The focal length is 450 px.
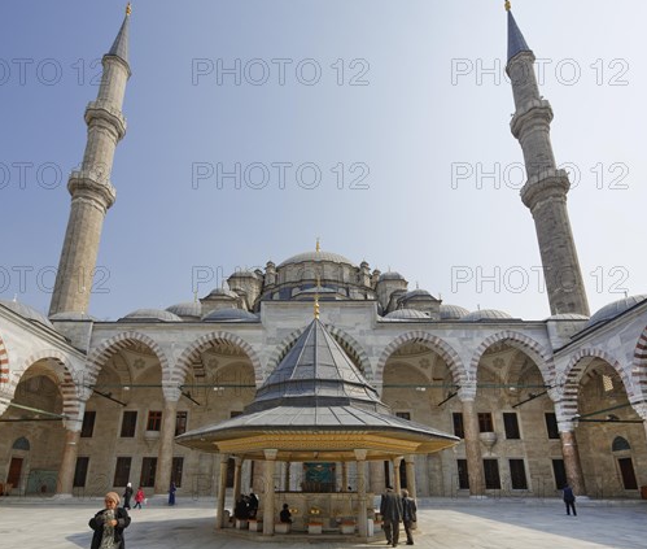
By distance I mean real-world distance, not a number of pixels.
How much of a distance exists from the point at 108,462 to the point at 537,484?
19.6 m

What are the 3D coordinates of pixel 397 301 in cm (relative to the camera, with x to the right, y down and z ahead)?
(503, 190, 3073)

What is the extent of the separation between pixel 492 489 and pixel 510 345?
21.6ft

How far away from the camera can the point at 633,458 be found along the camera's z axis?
61.3 feet

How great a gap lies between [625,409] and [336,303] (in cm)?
1283

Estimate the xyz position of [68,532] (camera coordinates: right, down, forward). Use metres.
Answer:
(-4.97, 5.03, 8.62)

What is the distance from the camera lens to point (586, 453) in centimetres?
2010

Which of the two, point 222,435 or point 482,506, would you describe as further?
point 482,506

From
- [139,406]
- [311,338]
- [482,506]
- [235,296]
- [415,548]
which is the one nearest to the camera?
[415,548]

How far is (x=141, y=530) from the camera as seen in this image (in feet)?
29.2

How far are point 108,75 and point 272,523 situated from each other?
2982cm

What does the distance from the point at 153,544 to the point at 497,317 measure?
64.4 ft

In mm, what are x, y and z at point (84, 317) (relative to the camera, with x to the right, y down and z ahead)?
(-10554, 1918, 19750)

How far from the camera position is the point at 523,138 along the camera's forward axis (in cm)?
2806

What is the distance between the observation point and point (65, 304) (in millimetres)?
22543

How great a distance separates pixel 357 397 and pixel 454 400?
48.7 ft

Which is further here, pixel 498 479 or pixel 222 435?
pixel 498 479

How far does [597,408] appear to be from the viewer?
20155 mm

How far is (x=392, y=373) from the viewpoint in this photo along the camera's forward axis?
23095 millimetres

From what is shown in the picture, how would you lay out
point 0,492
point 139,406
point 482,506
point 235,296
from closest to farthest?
point 482,506, point 0,492, point 139,406, point 235,296

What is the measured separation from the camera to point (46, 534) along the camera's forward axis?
8.45m

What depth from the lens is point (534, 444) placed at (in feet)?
68.3

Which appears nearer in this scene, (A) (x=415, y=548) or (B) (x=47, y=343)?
(A) (x=415, y=548)
